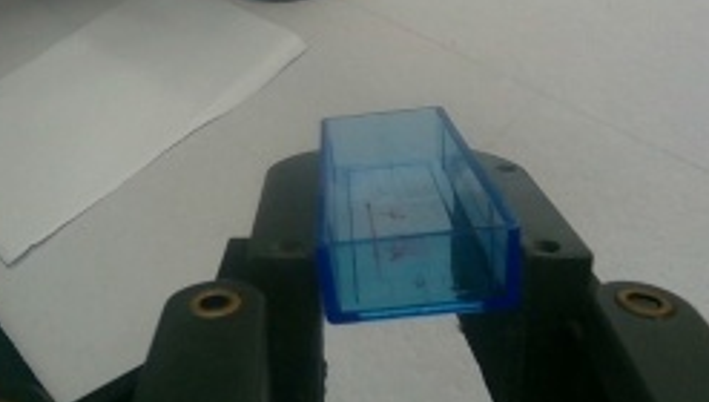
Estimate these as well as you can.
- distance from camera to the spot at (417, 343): 195 mm
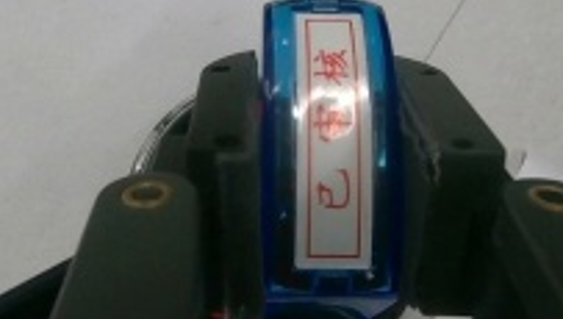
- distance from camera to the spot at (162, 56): 158 mm
